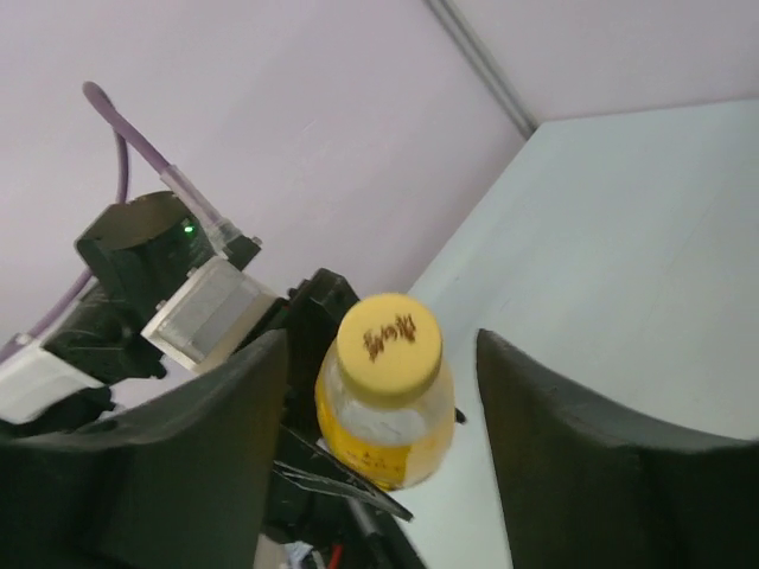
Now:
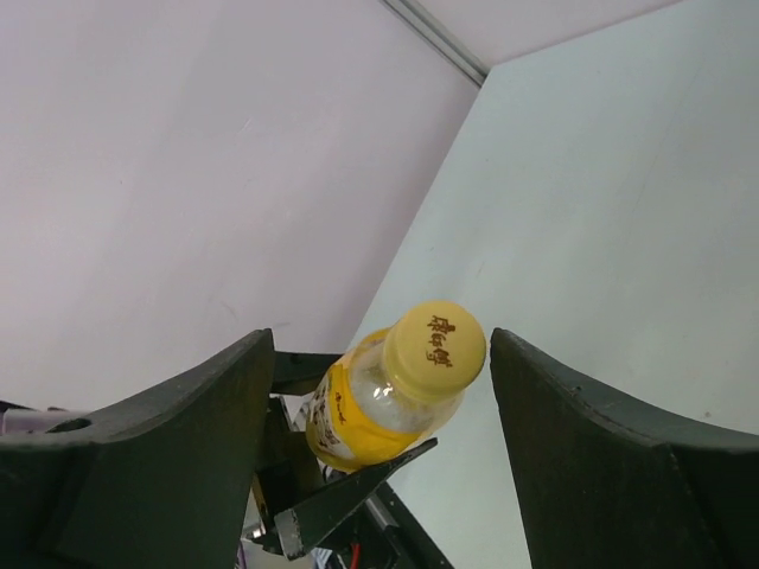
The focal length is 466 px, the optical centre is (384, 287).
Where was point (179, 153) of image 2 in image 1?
[239, 141]
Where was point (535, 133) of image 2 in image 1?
[575, 191]
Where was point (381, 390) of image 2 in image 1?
moved
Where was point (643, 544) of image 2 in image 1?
on the gripper
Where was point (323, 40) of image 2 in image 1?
[393, 66]
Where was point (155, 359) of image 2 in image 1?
hidden
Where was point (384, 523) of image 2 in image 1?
[369, 530]
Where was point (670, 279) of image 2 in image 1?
[689, 346]
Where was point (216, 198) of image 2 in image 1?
[263, 190]
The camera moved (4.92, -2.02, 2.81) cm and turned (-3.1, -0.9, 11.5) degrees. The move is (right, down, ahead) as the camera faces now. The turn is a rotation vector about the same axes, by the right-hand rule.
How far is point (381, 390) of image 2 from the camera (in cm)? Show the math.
Match in image 1: it moved, so can't triangulate
Depth by eye: about 17.5 cm
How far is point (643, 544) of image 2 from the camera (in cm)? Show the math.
Match in image 1: it moves with the camera, so can't triangulate
Depth by eye: about 6.6 cm
